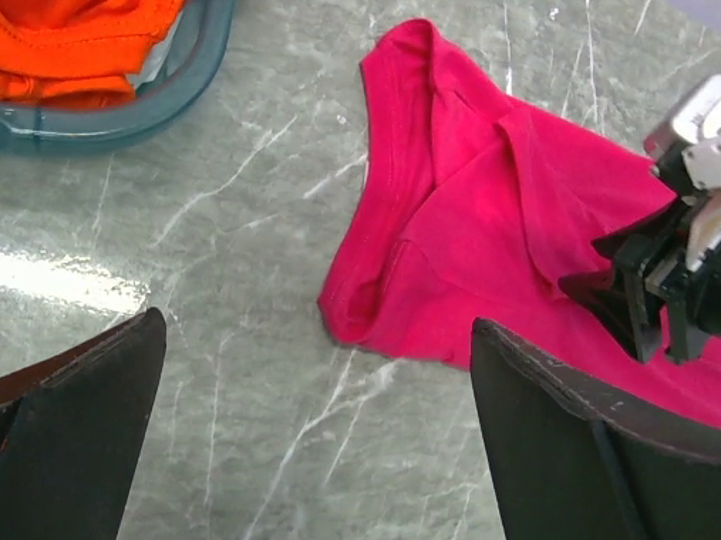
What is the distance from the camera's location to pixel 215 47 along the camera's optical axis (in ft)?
0.911

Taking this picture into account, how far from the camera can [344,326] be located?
35.5 cm

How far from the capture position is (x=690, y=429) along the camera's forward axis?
0.080m

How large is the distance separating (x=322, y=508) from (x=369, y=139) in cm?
24.9

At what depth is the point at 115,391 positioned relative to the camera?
0.116 meters

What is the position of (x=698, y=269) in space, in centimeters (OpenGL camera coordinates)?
(16.7, 0.0, -28.0)

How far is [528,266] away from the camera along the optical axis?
0.435m

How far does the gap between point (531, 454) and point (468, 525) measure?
0.318 meters

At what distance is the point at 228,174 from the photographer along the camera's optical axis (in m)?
0.352

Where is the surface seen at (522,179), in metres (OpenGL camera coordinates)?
(0.126, 0.070, -0.437)

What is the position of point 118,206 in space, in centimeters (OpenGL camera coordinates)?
(-14.2, 3.7, -32.0)

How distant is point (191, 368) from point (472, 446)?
0.205 meters

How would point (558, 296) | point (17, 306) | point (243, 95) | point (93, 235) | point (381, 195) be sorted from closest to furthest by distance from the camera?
point (17, 306) < point (93, 235) < point (243, 95) < point (381, 195) < point (558, 296)

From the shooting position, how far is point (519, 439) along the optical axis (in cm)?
11.1

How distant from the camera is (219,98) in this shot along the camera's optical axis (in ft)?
1.172

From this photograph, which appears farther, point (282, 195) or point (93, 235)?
point (282, 195)

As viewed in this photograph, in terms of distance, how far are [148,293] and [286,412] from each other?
0.110 m

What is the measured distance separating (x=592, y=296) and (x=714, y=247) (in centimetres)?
9.6

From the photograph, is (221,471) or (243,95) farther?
(243,95)

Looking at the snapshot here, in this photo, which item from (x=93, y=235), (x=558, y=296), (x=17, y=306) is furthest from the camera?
(x=558, y=296)

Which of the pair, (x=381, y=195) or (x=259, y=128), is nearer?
(x=259, y=128)

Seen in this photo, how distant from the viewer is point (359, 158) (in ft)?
1.295

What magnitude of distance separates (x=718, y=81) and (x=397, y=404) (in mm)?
254
